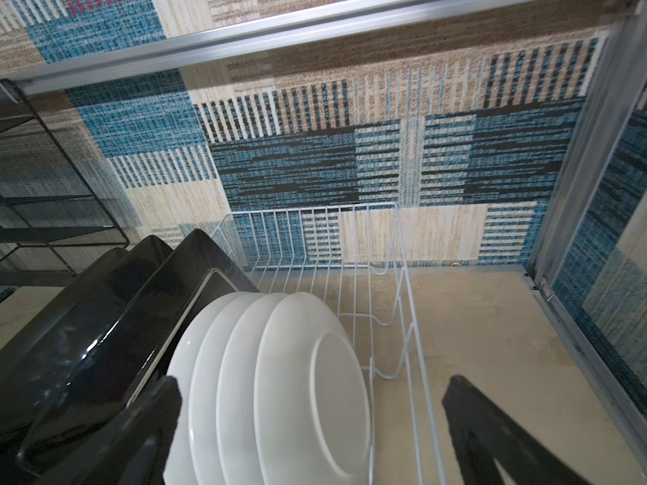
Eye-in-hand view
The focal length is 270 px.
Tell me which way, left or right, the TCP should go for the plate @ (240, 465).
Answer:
Left.
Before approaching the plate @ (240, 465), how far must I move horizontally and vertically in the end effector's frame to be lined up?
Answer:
Left: 51 millimeters; down: 125 millimeters.
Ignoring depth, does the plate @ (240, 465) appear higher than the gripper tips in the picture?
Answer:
No.
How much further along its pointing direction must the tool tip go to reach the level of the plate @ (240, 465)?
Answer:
~40 millimeters.
